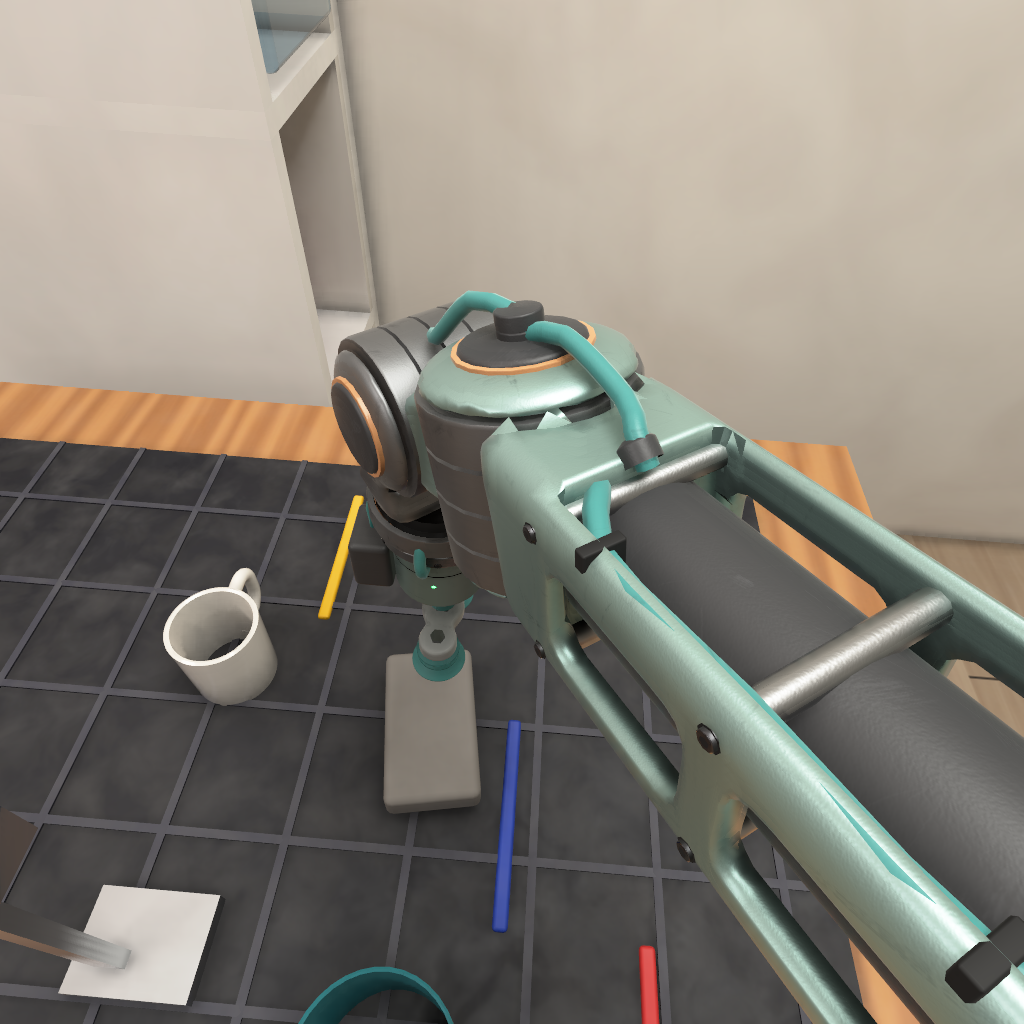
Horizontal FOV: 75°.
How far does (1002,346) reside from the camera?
51.02 inches

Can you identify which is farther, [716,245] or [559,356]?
[716,245]

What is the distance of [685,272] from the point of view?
4.025 ft

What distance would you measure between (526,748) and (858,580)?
37.8 centimetres

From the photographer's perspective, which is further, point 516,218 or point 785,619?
point 516,218

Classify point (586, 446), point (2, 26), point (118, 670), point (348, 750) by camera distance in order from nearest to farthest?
1. point (586, 446)
2. point (348, 750)
3. point (118, 670)
4. point (2, 26)

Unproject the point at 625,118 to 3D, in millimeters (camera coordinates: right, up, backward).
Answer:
(177, 613, -1041)

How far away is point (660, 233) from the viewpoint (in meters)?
1.175

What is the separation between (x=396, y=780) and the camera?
0.482m

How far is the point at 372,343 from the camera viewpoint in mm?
252

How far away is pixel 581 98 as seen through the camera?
3.359 ft

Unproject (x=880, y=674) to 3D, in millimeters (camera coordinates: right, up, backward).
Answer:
(69, -30, -124)

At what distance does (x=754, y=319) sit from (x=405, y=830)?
1141 mm

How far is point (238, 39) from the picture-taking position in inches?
27.34

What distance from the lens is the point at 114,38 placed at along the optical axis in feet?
2.302

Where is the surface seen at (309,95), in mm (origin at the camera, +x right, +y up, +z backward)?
(-304, 625, -1002)

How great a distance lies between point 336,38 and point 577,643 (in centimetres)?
109.7

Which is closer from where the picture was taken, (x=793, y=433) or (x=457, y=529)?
(x=457, y=529)

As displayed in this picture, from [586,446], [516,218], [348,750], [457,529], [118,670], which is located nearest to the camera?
[586,446]

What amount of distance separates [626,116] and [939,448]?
1026mm

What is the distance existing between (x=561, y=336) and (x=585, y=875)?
42.8cm

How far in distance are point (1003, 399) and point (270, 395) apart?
4.743 ft

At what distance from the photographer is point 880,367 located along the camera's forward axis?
1.352m
